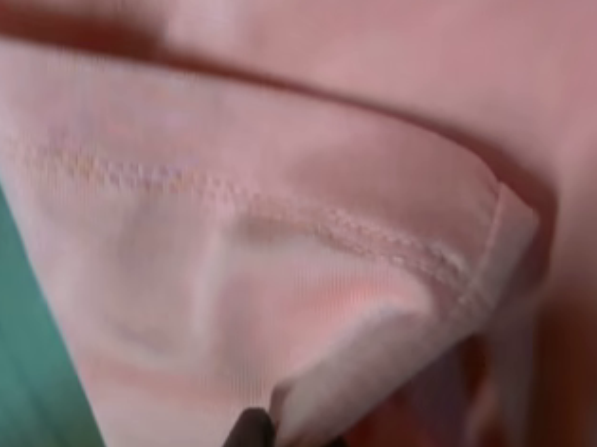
<question>I need to know: is the surface at (x=376, y=262) over 20 cm from the camera?</question>
<answer>no</answer>
<question>What's the depth of the surface at (x=592, y=442) in this frame in centimeters?</question>
<answer>9.4</answer>
<question>Estimate the camera's range to the surface at (x=97, y=343). Report lengths in centimeters.</question>
<answer>11.6</answer>
<question>Tell me how far into the scene the surface at (x=470, y=372) sits, measured from the camera. Report lengths in centimeters.</question>
<answer>9.6</answer>
<question>How far would I have to move to get from the surface at (x=470, y=372) to the surface at (x=592, y=442) in a straight line in centimeters?</question>
<answer>2.1</answer>
